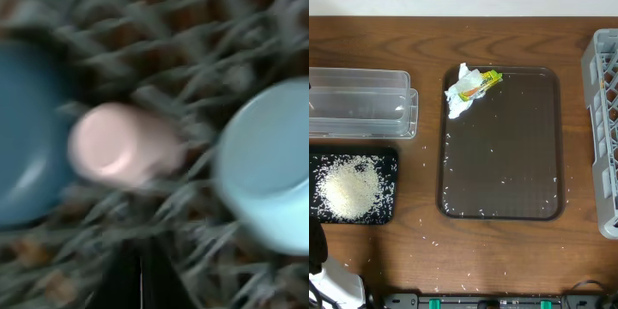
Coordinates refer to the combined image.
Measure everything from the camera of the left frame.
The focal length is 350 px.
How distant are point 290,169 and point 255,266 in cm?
12.5

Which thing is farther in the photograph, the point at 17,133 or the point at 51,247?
the point at 51,247

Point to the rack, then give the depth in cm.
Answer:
(255, 11), 32.7 cm

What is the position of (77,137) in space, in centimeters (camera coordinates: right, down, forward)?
(-6.2, -1.4, 27.7)

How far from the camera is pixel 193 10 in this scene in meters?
0.353

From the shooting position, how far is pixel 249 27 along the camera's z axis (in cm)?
32.8

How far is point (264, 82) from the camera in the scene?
32.0 centimetres

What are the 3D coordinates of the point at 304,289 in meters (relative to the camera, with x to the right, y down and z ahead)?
(0.121, 0.109, 0.295)

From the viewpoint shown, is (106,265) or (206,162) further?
(106,265)

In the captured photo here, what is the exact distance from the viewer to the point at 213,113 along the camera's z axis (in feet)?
1.096

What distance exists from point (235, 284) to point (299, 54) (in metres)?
0.211

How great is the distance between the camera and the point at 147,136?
0.912ft

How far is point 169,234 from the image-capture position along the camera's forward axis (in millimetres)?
338

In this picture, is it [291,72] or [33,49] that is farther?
[33,49]

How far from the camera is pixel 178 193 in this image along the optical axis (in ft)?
1.105

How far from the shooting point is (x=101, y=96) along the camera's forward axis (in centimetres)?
37.6

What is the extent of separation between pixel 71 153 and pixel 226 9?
0.673 feet

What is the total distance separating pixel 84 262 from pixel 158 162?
14.7 centimetres
